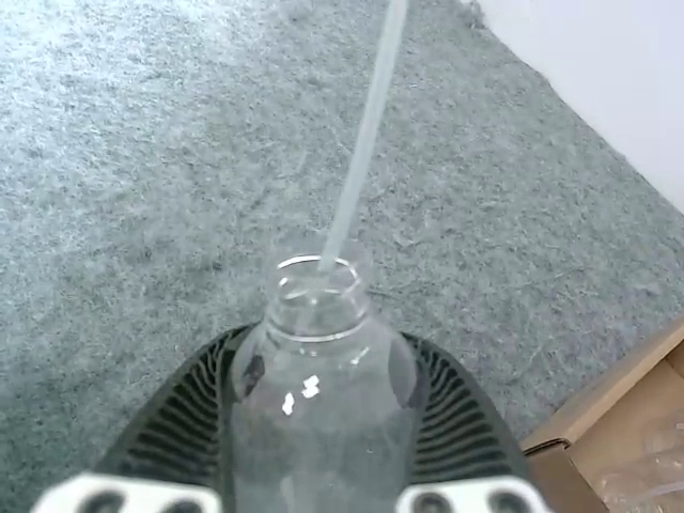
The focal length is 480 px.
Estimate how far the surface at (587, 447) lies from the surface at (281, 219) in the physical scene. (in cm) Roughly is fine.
21

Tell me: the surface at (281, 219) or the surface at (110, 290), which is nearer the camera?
surface at (110, 290)

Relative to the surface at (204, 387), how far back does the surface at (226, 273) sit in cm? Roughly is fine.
15

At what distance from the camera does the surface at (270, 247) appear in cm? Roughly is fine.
26

